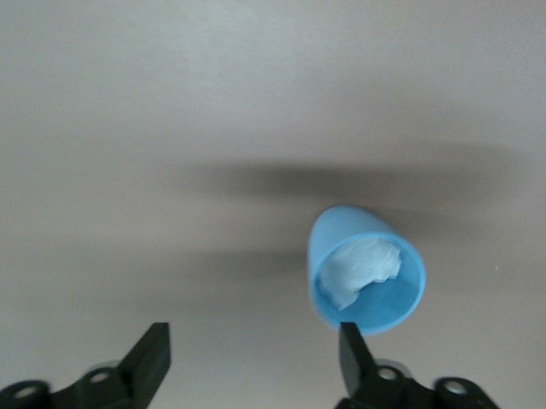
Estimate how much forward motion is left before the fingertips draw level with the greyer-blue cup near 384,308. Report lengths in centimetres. 9.0cm
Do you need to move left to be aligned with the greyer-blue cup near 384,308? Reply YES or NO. NO
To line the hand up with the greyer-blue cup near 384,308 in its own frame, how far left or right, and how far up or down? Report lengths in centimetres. right: 9.4cm; down: 2.4cm
